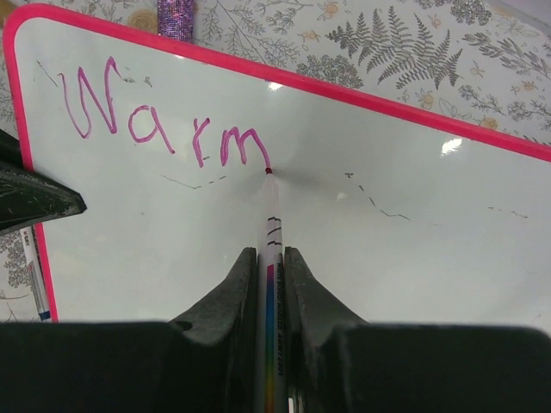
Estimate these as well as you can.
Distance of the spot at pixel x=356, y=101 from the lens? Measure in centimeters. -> 16.3 centimeters
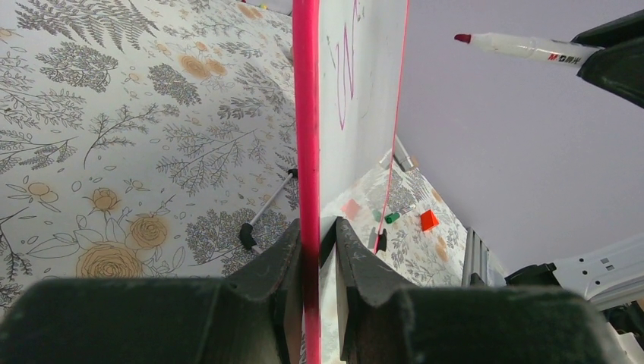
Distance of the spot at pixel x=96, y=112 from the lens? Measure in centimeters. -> 28.0 centimeters
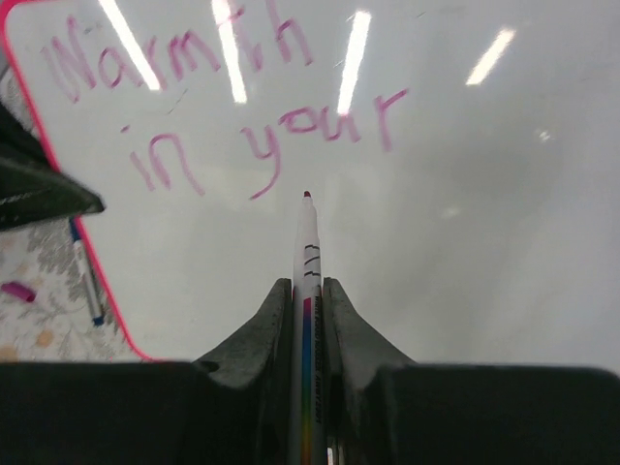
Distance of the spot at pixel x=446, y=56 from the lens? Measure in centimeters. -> 20.3 centimeters
